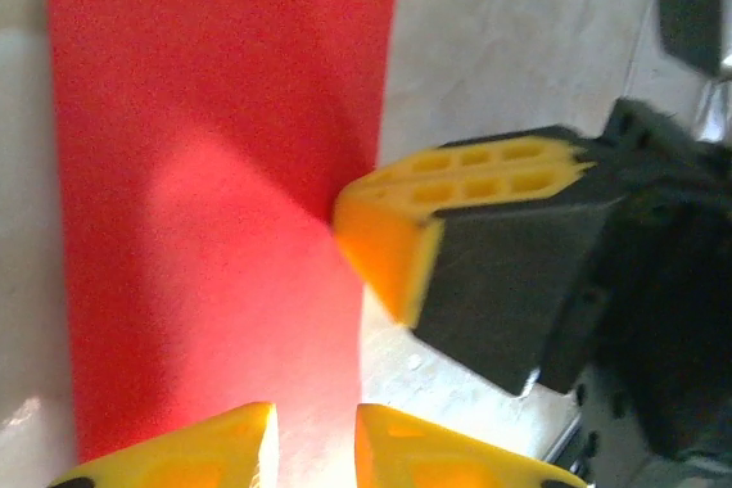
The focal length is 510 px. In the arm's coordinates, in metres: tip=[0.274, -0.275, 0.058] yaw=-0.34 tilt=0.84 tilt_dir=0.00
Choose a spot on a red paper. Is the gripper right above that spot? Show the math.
Red paper: at (193, 162)
Going straight down, the gripper lands at: (188, 358)
Error right in the picture ~ 0.002 m
Error up in the picture ~ 0.047 m
Picture right, in the arm's axes = (cos(yaw), sin(yaw)) = (cos(-0.34), sin(-0.34)) = (0.943, -0.333)
Picture up, in the arm's axes = (-sin(yaw), cos(yaw)) = (0.333, 0.943)
Move = error right * picture right + error up * picture up = 0.002 * (0.943, -0.333) + 0.047 * (0.333, 0.943) = (0.018, 0.044) m
Goal = tip + move = (0.274, -0.275) + (0.018, 0.044) = (0.292, -0.231) m
Length of the move = sqrt(0.018**2 + 0.044**2) = 0.048 m
Lined up (within 0.02 m)? 0.048 >= 0.02, so no
